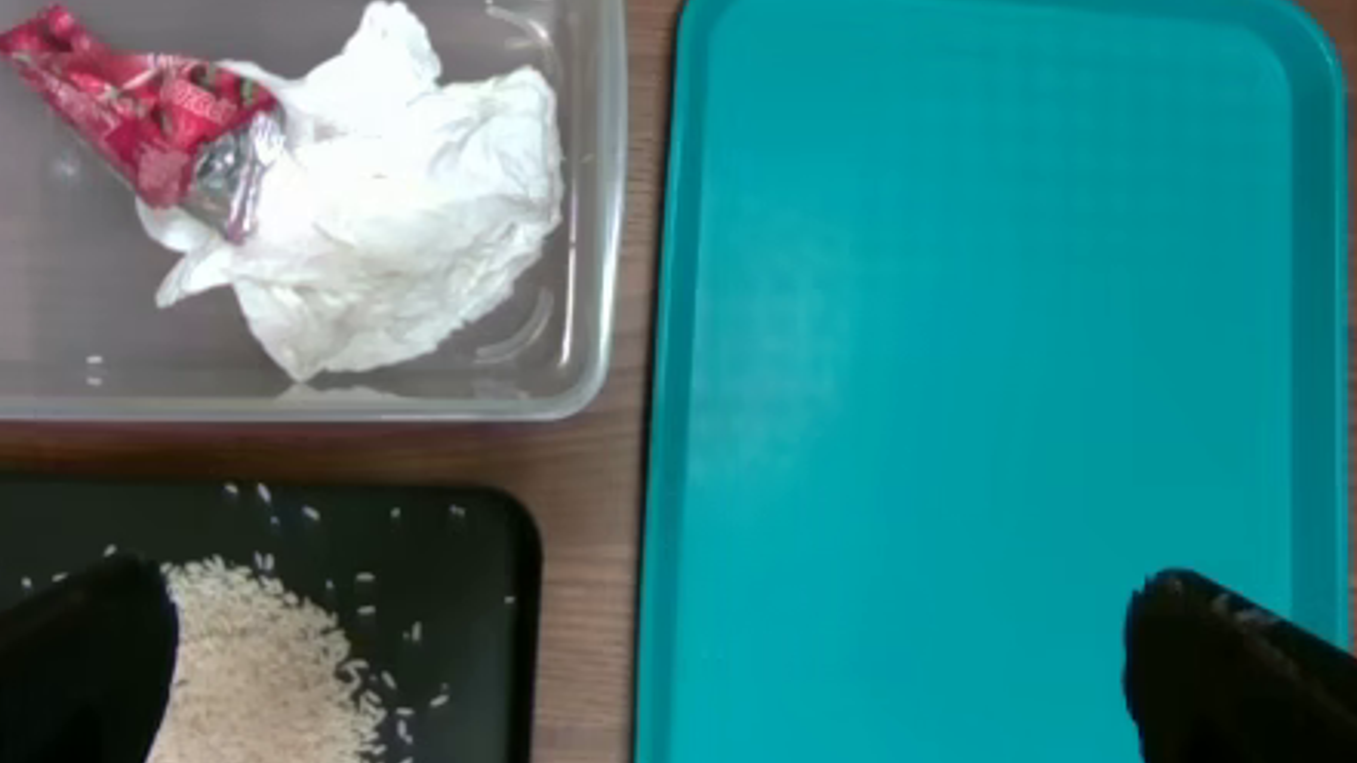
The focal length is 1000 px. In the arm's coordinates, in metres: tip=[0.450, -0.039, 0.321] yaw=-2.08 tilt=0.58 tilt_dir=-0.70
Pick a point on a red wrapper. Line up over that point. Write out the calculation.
Red wrapper: pixel (149, 103)
Spot straight below the gripper: (558, 423)
Error right in the picture ~ -0.153 m
Error up in the picture ~ 0.118 m
Picture right, in the arm's axes = (cos(yaw), sin(yaw)) = (cos(-2.08), sin(-2.08)) = (-0.487, -0.873)
Picture up, in the arm's axes = (-sin(yaw), cos(yaw)) = (0.873, -0.487)
Move = error right * picture right + error up * picture up = -0.153 * (-0.487, -0.873) + 0.118 * (0.873, -0.487) = (0.178, 0.076) m
Target = tip + move = (0.450, -0.039) + (0.178, 0.076) = (0.628, 0.037) m
Distance to move = sqrt(0.178**2 + 0.076**2) = 0.194 m
Lined up before the move (within 0.02 m)? 0.194 >= 0.02, so no
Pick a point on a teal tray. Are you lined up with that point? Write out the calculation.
Teal tray: pixel (998, 386)
Spot straight below the gripper: (558, 423)
Error right in the picture ~ 0.189 m
Error up in the picture ~ 0.016 m
Picture right, in the arm's axes = (cos(yaw), sin(yaw)) = (cos(-2.08), sin(-2.08)) = (-0.487, -0.873)
Picture up, in the arm's axes = (-sin(yaw), cos(yaw)) = (0.873, -0.487)
Move = error right * picture right + error up * picture up = 0.189 * (-0.487, -0.873) + 0.016 * (0.873, -0.487) = (-0.078, -0.173) m
Target = tip + move = (0.450, -0.039) + (-0.078, -0.173) = (0.372, -0.212) m
Distance to move = sqrt((-0.078)**2 + (-0.173)**2) = 0.190 m
Lined up (within 0.02 m)? 0.190 >= 0.02, so no
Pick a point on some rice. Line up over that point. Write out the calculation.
Rice: pixel (272, 724)
Spot straight below the gripper: (558, 423)
Error right in the picture ~ -0.109 m
Error up in the picture ~ -0.116 m
Picture right, in the arm's axes = (cos(yaw), sin(yaw)) = (cos(-2.08), sin(-2.08)) = (-0.487, -0.873)
Picture up, in the arm's axes = (-sin(yaw), cos(yaw)) = (0.873, -0.487)
Move = error right * picture right + error up * picture up = -0.109 * (-0.487, -0.873) + (-0.116) * (0.873, -0.487) = (-0.048, 0.152) m
Target = tip + move = (0.450, -0.039) + (-0.048, 0.152) = (0.402, 0.113) m
Distance to move = sqrt((-0.048)**2 + 0.152**2) = 0.159 m
Lined up before the move (within 0.02 m)? 0.159 >= 0.02, so no
